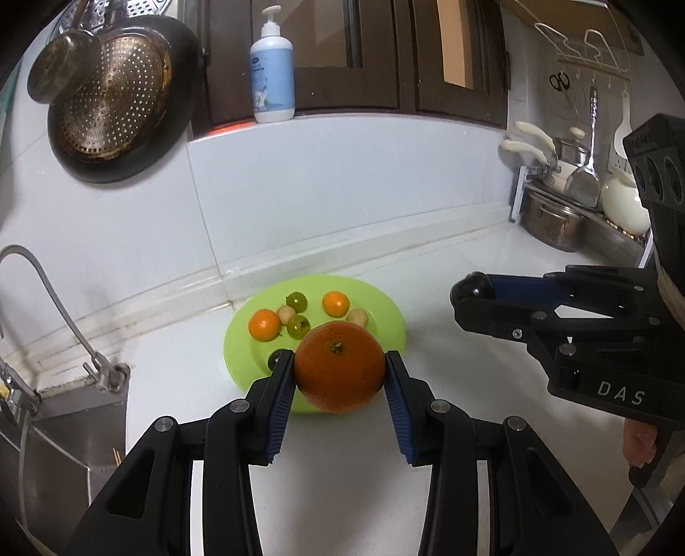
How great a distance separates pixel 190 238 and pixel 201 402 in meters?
0.215

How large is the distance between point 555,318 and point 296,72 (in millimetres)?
441

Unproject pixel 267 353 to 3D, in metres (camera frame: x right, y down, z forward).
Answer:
(-0.084, 0.074, 0.296)

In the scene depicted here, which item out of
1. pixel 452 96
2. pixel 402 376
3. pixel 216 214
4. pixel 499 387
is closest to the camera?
pixel 402 376

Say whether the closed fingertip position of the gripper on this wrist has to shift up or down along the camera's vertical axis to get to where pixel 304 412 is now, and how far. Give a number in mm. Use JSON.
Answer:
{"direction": "down", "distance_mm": 78}

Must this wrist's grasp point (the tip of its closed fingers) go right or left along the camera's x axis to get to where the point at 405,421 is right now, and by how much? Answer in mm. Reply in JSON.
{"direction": "right", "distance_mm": 21}

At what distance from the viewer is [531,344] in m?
0.086

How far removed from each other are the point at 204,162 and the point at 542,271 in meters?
0.606

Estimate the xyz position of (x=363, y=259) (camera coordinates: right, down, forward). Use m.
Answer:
(0.042, -0.052, 0.450)

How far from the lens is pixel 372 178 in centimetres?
39.0

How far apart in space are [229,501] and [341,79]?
49.1cm

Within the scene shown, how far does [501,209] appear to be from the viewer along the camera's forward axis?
56.3cm

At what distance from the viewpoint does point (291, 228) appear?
1.245ft

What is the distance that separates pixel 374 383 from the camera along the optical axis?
0.329 feet

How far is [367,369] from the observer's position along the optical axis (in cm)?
9.9

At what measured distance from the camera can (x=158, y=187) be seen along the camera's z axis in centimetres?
25.8

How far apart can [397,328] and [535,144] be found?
0.611 m

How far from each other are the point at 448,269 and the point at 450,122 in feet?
0.929

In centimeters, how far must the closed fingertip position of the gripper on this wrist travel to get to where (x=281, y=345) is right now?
18.9

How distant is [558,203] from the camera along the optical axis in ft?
1.410

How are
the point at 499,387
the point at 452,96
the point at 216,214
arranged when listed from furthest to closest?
the point at 452,96 → the point at 216,214 → the point at 499,387

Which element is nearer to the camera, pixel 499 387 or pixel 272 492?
pixel 272 492

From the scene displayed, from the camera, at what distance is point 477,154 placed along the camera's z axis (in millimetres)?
450

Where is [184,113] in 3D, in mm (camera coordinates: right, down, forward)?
(-177, -202, 211)

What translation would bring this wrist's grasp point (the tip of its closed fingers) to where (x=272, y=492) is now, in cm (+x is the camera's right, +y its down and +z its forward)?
(-5.7, 14.0, 4.1)

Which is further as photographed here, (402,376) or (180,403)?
(180,403)
